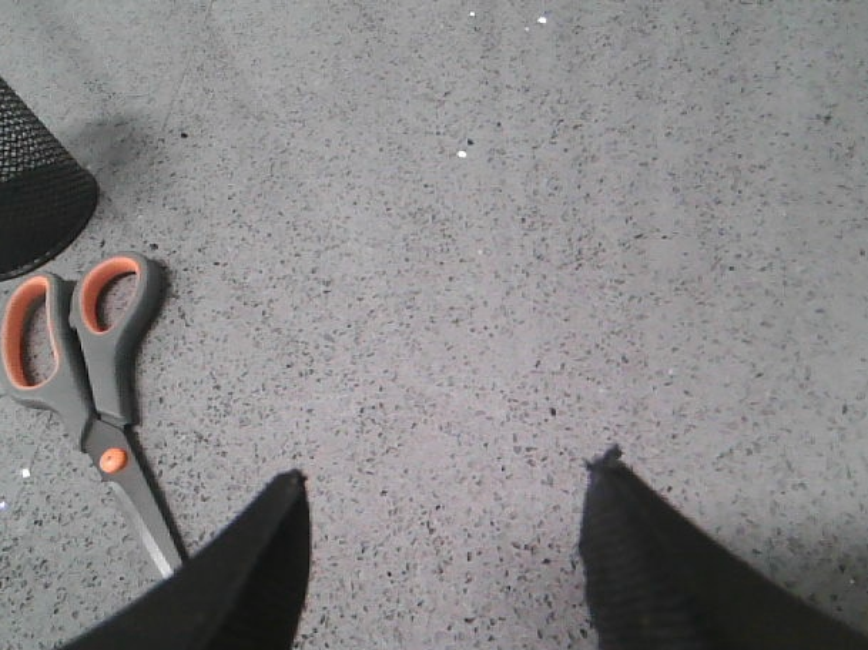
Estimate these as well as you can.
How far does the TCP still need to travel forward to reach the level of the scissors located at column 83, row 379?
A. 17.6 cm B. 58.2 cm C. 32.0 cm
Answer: A
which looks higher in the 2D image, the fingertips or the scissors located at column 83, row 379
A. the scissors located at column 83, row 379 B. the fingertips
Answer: A
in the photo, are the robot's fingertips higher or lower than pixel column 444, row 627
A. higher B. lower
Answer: A
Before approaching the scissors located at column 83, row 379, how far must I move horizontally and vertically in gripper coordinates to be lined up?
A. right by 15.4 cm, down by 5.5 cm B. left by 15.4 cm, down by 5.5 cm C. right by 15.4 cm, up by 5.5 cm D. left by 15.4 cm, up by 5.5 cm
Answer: B
